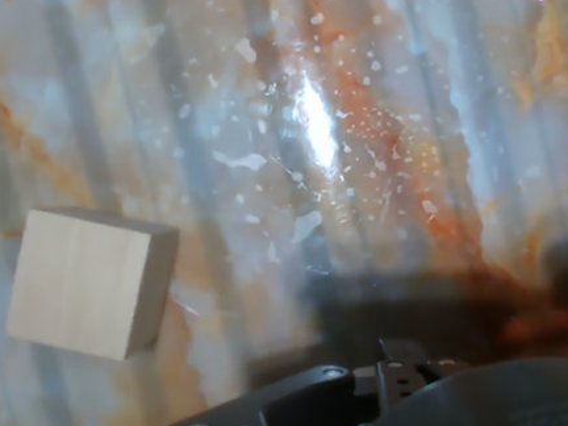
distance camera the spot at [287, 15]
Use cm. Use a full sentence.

The distance from the camera to the spot at [287, 15] is 27.5cm.

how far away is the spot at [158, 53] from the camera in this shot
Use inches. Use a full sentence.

The distance from the camera to the spot at [158, 53] is 11.0in.

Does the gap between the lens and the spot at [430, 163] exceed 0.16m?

Yes

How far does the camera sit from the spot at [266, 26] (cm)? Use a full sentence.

The depth of the spot at [266, 26] is 27.5cm.

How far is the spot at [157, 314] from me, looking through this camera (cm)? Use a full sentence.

Relative to the camera, the spot at [157, 314] sits at a depth of 27.1cm.

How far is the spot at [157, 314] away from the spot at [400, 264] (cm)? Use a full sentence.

In the real scene, the spot at [157, 314] and the spot at [400, 264] are separated by 11.4cm, point to point.

